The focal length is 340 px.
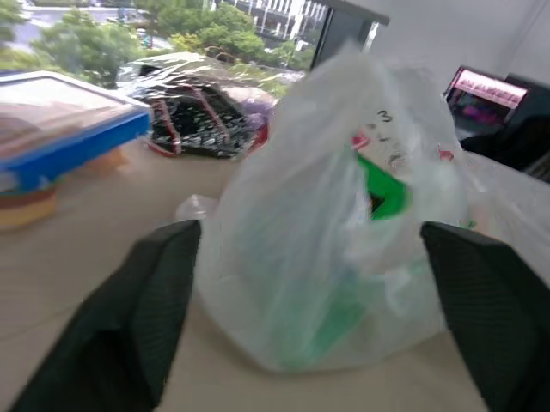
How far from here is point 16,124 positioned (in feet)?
0.86

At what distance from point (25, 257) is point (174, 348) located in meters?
0.24

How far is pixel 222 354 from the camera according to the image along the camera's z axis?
0.21 metres

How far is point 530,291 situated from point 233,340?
191mm

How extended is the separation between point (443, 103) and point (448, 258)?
20.6 centimetres

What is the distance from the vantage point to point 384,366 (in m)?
0.23

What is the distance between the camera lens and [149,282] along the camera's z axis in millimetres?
66

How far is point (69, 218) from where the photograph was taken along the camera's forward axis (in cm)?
29.7

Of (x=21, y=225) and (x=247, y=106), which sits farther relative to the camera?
(x=247, y=106)

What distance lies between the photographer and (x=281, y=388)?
0.676ft

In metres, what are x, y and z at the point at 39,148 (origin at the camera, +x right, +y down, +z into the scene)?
(-0.167, -0.041, 0.240)

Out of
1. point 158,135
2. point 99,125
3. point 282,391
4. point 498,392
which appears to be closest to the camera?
point 498,392

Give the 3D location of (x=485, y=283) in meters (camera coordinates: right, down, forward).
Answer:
(0.045, 0.017, 0.074)

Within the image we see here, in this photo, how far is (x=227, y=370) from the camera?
208 mm

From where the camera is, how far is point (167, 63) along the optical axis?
513 millimetres

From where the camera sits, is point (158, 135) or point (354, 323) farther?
point (158, 135)

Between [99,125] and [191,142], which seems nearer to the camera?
[99,125]

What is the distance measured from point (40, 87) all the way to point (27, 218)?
0.489 feet

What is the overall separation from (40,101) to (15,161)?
11.9 cm

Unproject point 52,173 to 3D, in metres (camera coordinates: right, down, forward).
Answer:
(-0.165, -0.025, 0.251)

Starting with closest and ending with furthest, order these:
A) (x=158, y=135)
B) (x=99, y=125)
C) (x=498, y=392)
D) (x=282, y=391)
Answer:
(x=498, y=392) → (x=282, y=391) → (x=99, y=125) → (x=158, y=135)

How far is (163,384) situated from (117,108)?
327 mm

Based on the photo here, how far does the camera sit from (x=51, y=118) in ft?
0.94
